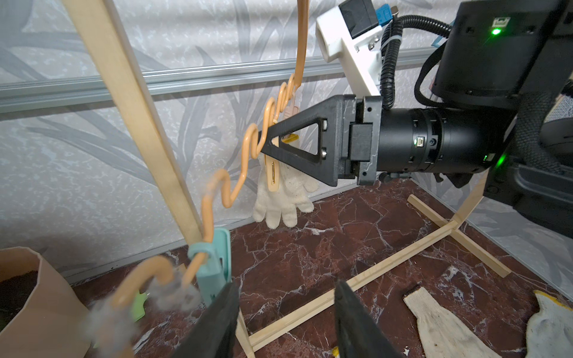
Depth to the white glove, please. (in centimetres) About 21 centimeters
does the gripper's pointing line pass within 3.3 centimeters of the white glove Yes
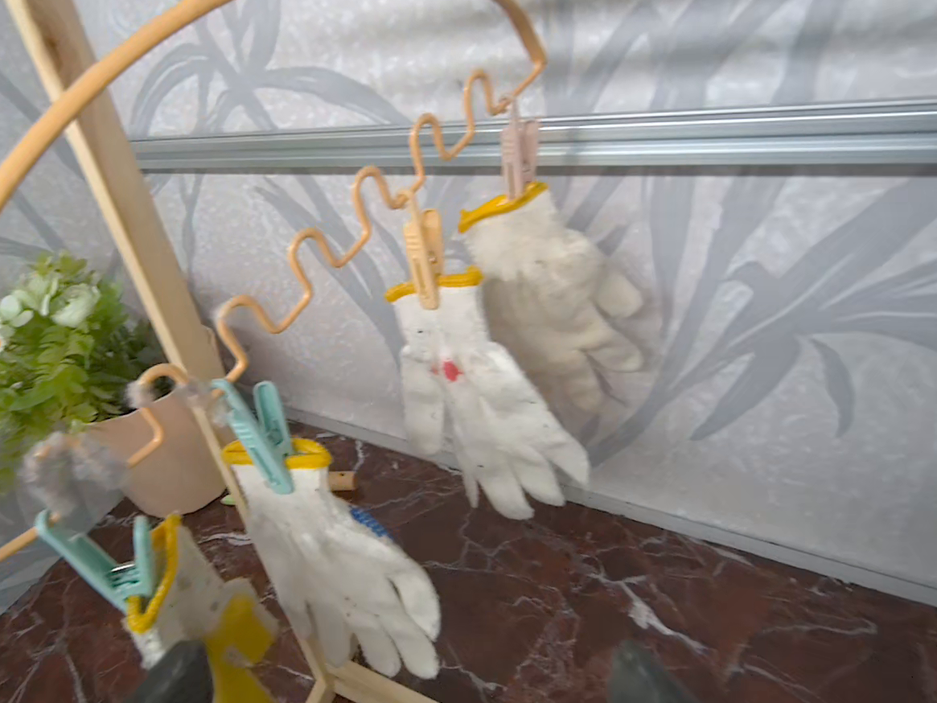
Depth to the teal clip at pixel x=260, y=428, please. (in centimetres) About 26 centimeters
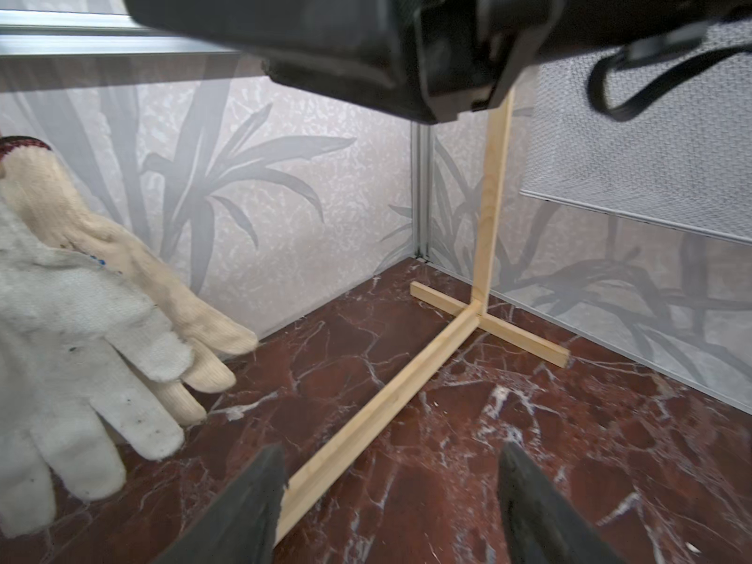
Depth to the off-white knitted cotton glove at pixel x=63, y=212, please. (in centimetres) About 20 centimeters
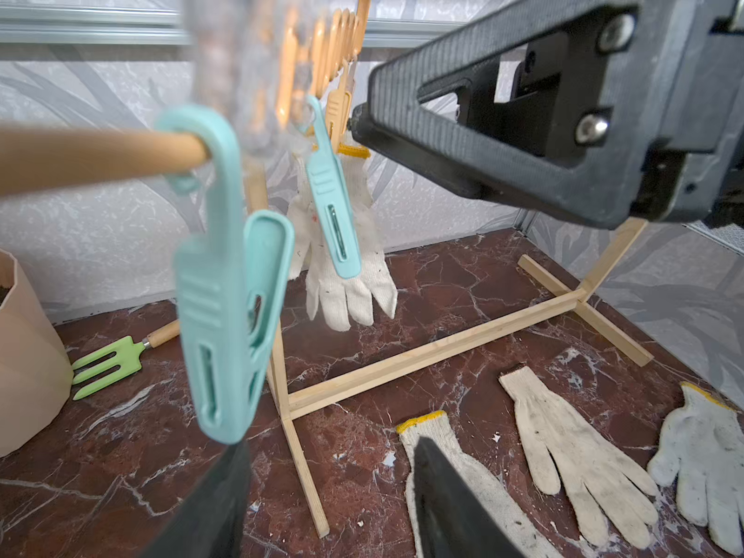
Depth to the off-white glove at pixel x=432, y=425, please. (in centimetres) About 43 centimeters
